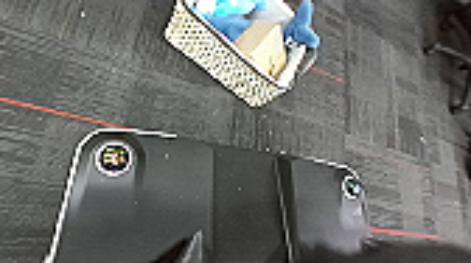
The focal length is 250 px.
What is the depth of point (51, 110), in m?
0.611
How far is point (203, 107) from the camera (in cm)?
80.5
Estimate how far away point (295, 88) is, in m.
1.009
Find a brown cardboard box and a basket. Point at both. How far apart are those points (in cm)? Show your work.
Brown cardboard box: at (259, 43), depth ≈ 70.5 cm
Basket: at (192, 34), depth ≈ 71.5 cm
Offset in the image plane ≈ 19.3 cm
Depth offset = 71.5 − 70.5 = 1.0 cm
Straight-line distance = √(offset in the image plane² + depth offset²) = √(19.3² + 1.0²) = 19.3 cm
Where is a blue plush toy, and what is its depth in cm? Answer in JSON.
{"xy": [298, 32], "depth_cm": 80.5}
